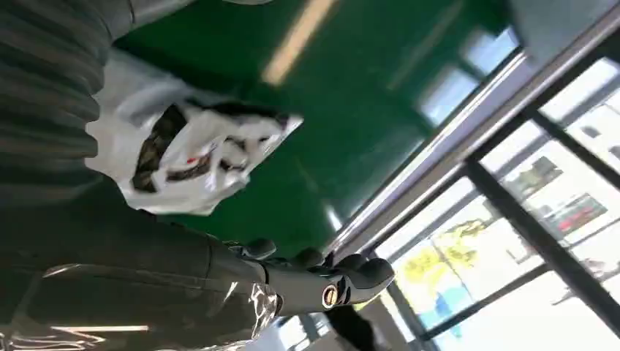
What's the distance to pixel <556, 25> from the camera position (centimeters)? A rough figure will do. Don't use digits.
Fifty-one centimetres
